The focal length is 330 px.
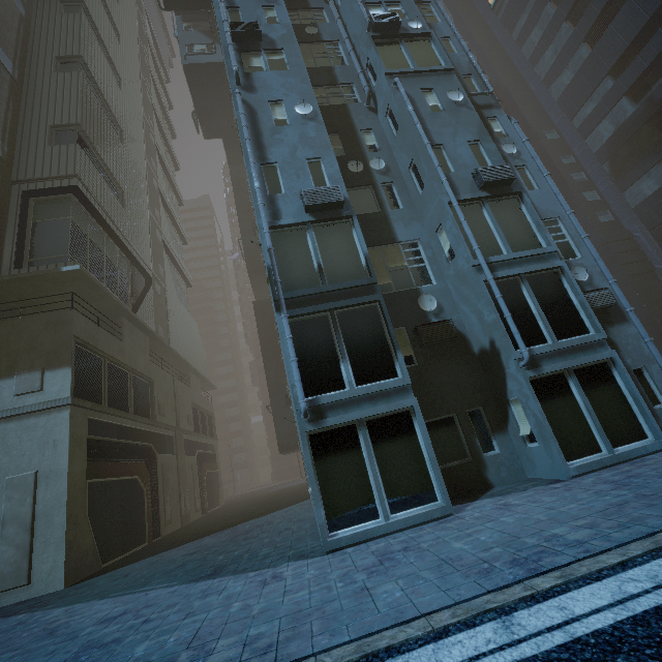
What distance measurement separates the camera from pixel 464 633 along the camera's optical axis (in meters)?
3.33

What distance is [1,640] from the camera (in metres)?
6.83

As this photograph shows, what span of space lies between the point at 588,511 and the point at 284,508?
1437cm

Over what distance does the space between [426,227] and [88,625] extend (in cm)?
1382

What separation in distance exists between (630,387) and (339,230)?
9.21 meters

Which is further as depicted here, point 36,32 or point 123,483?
point 36,32

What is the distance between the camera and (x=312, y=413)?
8.06 meters

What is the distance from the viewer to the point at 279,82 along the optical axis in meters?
12.5

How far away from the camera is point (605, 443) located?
27.5ft

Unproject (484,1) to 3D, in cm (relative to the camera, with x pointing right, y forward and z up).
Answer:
(1572, 3388, 3372)

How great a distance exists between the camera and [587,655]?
2.62m

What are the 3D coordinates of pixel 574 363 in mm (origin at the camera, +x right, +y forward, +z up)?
(6635, 9016, -887)

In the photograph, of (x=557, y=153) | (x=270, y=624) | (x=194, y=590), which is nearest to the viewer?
(x=270, y=624)

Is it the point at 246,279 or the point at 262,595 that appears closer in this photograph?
the point at 262,595

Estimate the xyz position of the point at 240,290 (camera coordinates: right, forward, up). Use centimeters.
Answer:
(-1962, 7175, 886)

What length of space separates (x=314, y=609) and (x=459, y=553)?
234cm

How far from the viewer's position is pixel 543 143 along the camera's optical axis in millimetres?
27766

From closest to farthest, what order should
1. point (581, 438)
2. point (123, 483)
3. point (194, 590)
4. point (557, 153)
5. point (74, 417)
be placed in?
point (194, 590) < point (581, 438) < point (74, 417) < point (123, 483) < point (557, 153)

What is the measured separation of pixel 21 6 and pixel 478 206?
98.2 ft

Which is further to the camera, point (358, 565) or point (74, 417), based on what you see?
point (74, 417)

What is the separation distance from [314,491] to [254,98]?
13114 mm

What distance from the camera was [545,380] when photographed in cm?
903

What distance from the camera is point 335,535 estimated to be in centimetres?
721
